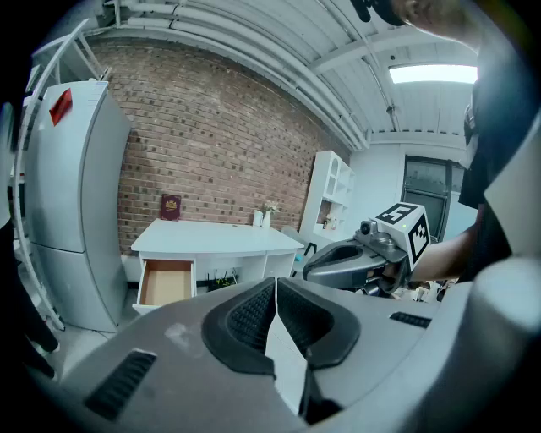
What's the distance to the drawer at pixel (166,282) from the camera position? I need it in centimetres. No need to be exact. About 57 centimetres.
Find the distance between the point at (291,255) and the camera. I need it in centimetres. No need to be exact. 110 centimetres or so.
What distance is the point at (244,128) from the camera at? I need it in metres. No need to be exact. 1.12 metres or so.
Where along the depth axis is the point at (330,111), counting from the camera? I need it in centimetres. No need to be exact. 140 centimetres from the camera.
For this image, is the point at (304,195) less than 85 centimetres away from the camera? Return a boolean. False
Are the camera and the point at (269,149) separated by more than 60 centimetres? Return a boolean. True
